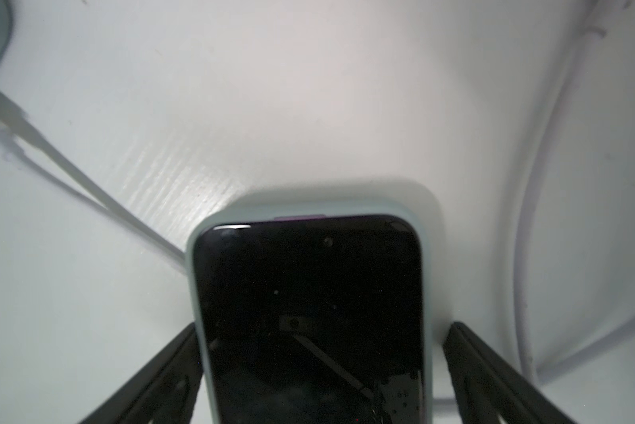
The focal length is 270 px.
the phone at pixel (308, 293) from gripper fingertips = 2.3 centimeters.
